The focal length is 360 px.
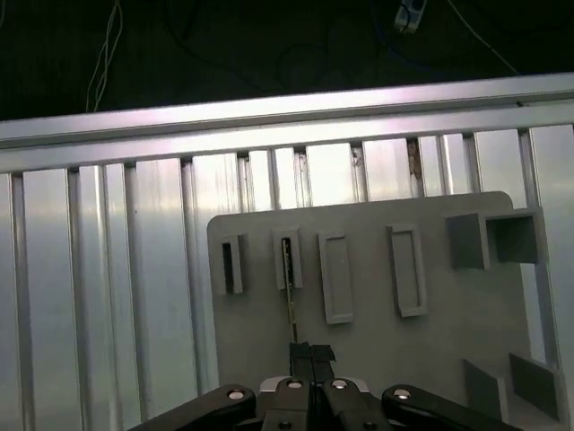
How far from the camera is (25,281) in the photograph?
9.66 inches

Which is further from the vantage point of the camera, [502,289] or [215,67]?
[215,67]

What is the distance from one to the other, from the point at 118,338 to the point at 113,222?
0.263 feet

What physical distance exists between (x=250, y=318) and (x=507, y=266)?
17.6cm

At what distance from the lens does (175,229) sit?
0.247 meters

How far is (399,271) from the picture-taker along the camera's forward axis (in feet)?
0.748

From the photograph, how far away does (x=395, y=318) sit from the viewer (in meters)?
0.233

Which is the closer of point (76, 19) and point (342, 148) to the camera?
point (342, 148)

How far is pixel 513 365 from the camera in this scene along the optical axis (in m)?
0.229

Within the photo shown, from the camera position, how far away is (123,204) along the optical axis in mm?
248

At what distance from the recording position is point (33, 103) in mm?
1102

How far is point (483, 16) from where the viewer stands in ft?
3.644

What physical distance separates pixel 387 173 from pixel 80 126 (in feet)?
0.717

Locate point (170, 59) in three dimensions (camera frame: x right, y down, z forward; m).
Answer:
(-0.359, -0.504, 1.105)

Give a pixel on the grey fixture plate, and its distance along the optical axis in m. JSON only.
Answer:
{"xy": [377, 359], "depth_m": 0.232}

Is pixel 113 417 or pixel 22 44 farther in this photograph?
pixel 22 44

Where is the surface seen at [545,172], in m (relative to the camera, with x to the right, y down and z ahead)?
(0.184, -0.034, 0.249)
